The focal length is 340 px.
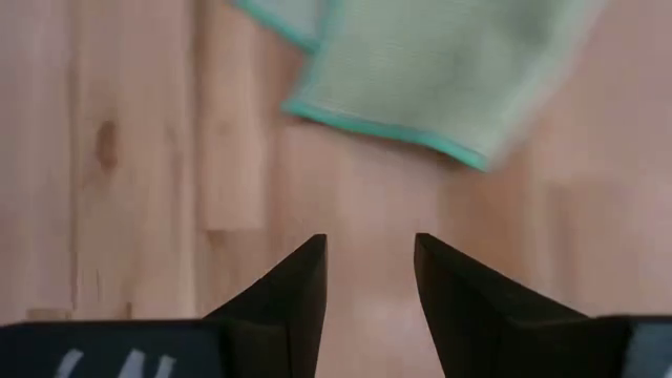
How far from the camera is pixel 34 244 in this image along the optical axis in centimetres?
22.5

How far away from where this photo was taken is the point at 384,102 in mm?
164

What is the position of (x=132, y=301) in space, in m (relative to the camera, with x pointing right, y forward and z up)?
(-0.123, 0.198, -0.065)

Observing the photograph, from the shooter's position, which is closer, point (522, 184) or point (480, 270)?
point (480, 270)

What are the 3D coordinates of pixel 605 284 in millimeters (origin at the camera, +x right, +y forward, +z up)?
(103, 133, -37)

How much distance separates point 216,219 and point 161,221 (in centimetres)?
3.8

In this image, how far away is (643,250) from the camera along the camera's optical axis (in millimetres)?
130

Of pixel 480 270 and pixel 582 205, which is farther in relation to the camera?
pixel 582 205

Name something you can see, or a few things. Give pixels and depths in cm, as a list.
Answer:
- pale green towel [441, 72]: 15.7 cm

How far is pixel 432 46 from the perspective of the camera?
15.9 cm

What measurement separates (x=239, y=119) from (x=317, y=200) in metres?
0.064

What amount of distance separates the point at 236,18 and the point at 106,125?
109 mm

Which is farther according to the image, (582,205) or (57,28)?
(57,28)

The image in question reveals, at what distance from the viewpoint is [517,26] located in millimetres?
149

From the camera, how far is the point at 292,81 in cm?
17.9

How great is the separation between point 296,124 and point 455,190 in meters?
0.085

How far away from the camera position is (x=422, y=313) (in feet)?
0.497

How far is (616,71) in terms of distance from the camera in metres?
0.137
